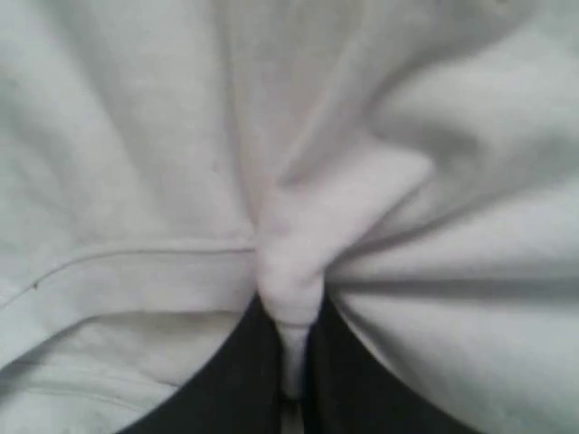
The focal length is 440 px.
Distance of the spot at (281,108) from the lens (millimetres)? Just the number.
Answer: 106
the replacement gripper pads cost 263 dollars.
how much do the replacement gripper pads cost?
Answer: 263 dollars
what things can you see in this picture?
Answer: pale crumpled fabric, dark gripper fingers
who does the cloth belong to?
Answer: can't tell from the photo
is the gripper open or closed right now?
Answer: it looks closed, with a fold of the cloth pinched between its fingers.
